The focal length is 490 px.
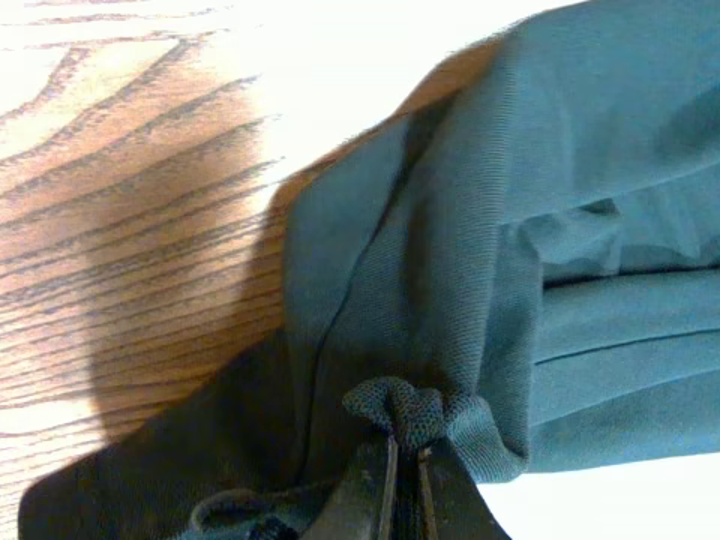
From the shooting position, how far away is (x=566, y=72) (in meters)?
0.178

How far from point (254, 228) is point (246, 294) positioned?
0.027 meters

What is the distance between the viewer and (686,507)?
0.278 meters

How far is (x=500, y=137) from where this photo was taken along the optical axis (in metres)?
0.168

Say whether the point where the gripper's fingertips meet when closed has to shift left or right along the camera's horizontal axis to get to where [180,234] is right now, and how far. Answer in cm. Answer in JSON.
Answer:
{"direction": "left", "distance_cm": 7.5}

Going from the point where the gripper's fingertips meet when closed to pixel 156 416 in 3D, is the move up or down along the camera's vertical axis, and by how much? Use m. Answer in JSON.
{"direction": "down", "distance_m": 0.026}

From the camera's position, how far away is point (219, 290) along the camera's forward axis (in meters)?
0.197

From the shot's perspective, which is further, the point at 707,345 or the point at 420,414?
the point at 707,345

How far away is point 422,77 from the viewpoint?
0.594 ft

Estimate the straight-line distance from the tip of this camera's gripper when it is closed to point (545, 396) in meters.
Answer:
0.140

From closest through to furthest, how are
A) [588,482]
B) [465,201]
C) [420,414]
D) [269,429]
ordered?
[420,414], [465,201], [269,429], [588,482]

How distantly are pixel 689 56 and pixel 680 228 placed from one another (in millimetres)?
73

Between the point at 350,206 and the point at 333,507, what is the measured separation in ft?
0.430

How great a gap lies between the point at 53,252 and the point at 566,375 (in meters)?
0.210

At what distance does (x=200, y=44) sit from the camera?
0.169 metres

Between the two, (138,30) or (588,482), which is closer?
(138,30)

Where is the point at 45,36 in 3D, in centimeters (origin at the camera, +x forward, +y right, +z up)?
(16.3, -9.8, 7.4)

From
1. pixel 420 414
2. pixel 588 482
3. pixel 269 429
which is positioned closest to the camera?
pixel 420 414

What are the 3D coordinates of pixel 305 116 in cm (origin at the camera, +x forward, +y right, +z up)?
(18.0, -1.9, 5.6)

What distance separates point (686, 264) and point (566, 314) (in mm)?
69

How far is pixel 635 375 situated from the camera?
0.706 feet

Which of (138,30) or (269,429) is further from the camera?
(269,429)

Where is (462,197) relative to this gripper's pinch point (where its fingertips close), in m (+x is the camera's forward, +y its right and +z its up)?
(0.071, 0.027, 0.059)

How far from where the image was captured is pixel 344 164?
0.181 metres

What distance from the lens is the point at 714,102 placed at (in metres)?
0.189

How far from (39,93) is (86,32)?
0.083 feet

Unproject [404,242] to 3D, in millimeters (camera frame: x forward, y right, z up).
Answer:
(174, 16, 10)
